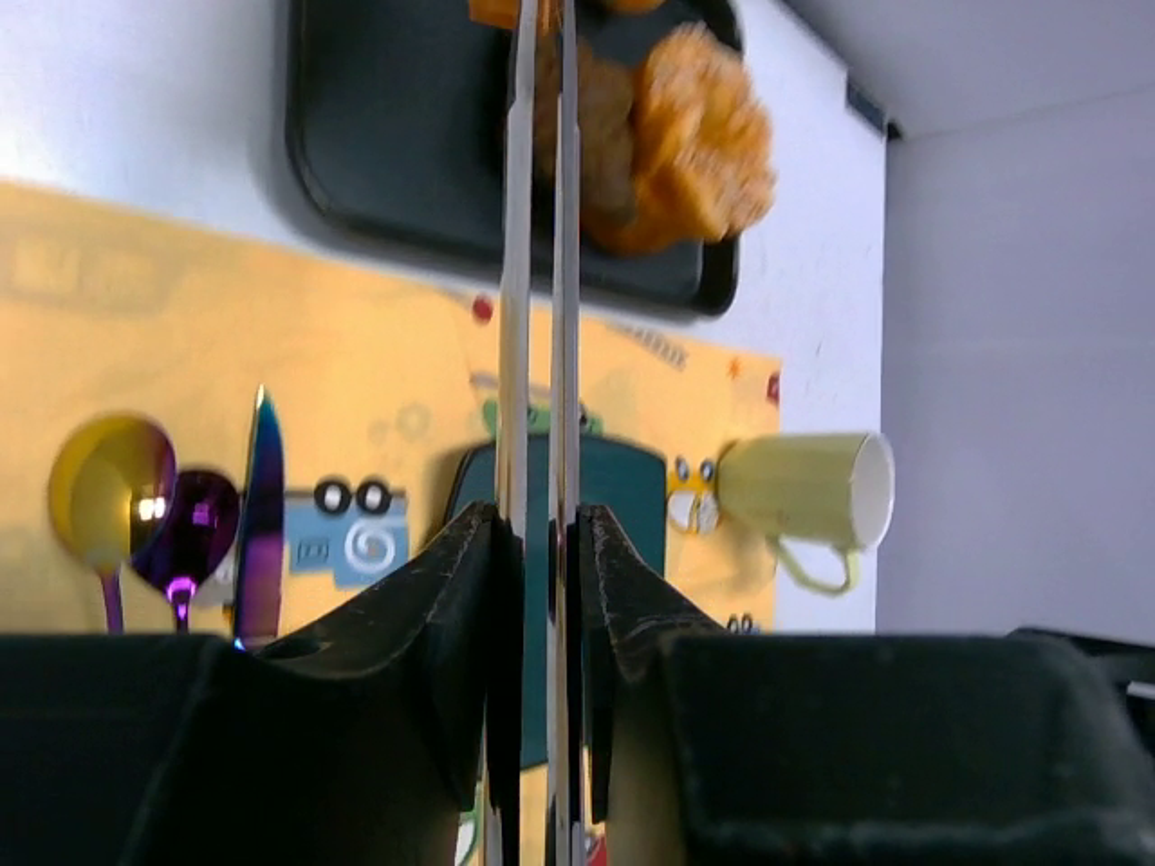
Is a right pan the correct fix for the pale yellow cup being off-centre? Yes
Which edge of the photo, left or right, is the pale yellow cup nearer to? Right
